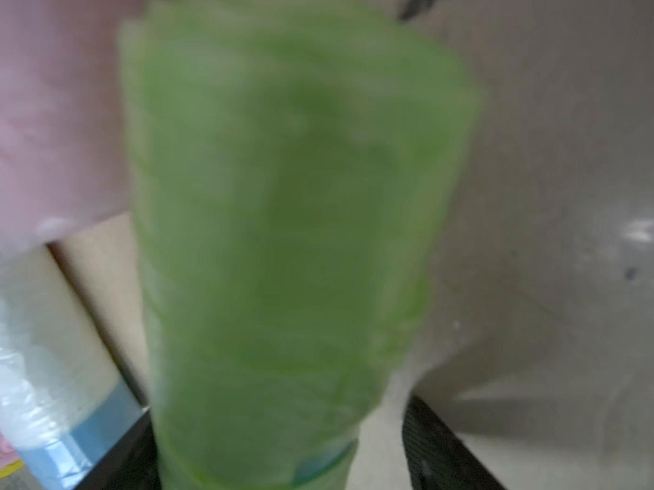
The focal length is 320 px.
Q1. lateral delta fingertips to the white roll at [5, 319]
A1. 100 millimetres to the left

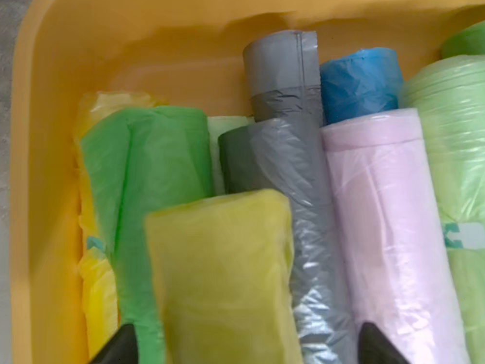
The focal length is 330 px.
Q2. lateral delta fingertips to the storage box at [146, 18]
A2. 55 millimetres to the left

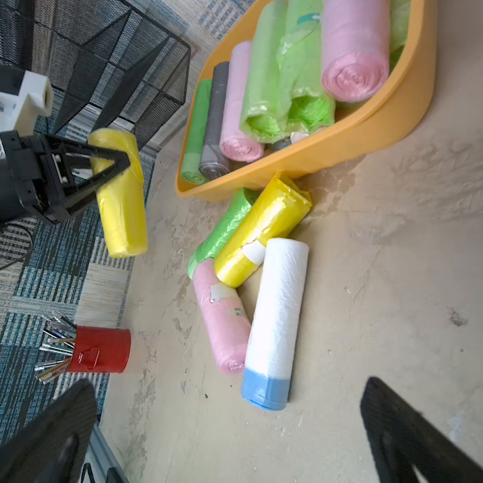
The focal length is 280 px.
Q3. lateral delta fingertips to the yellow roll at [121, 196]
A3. 118 millimetres to the left

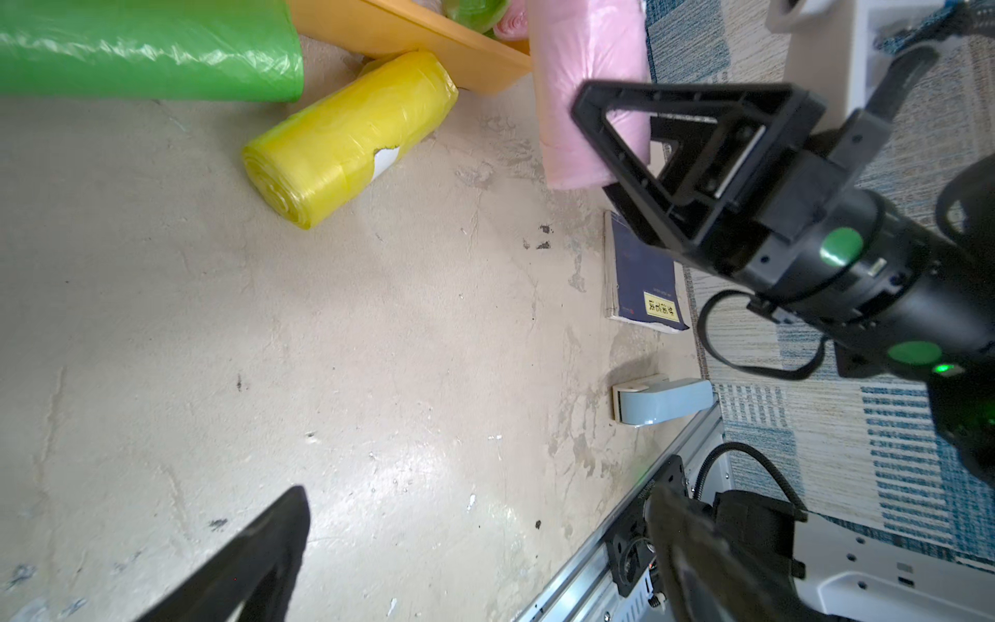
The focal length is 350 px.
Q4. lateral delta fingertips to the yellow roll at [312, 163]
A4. 85 millimetres to the left

